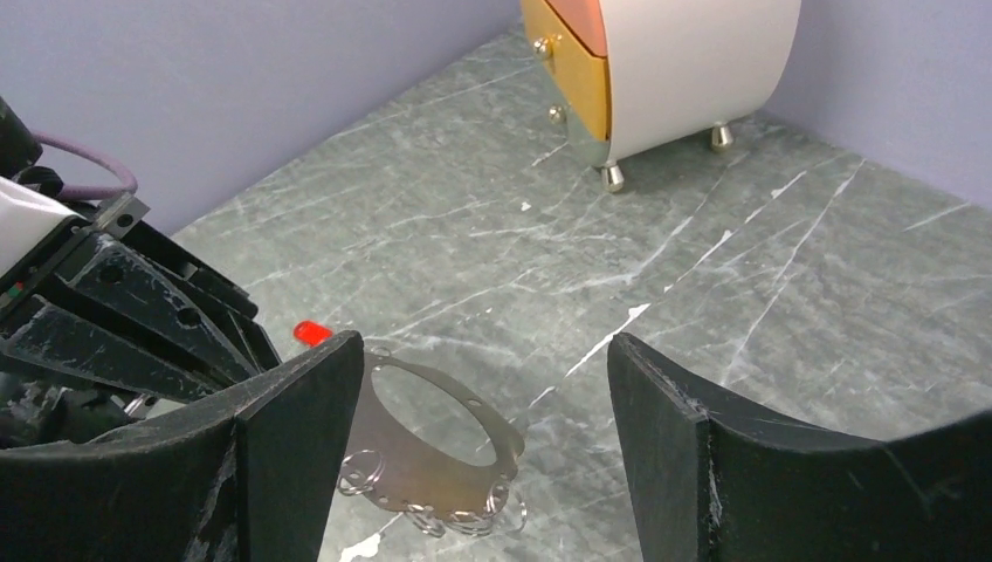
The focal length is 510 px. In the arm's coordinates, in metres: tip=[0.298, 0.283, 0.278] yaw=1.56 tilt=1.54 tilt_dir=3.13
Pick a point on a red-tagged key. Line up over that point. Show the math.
Red-tagged key: pixel (311, 328)
Spot straight below the gripper: (579, 539)
Offset right in the image ≈ -0.251 m
Offset up in the image ≈ 0.203 m
Image right, in the arm's axes = (cos(yaw), sin(yaw)) = (cos(1.56), sin(1.56)) = (0.011, 1.000)
Image up, in the arm's axes = (-sin(yaw), cos(yaw)) = (-1.000, 0.011)
Move = offset right · image right + offset up · image up = -0.251 · (0.011, 1.000) + 0.203 · (-1.000, 0.011) = (-0.206, -0.249) m
Goal = tip + move = (0.298, 0.283) + (-0.206, -0.249) = (0.092, 0.034) m
Length of the move = √((-0.206)² + (-0.249)²) = 0.323 m
Lined up to begin with (within 0.02 m)? 0.323 ≥ 0.02, so no
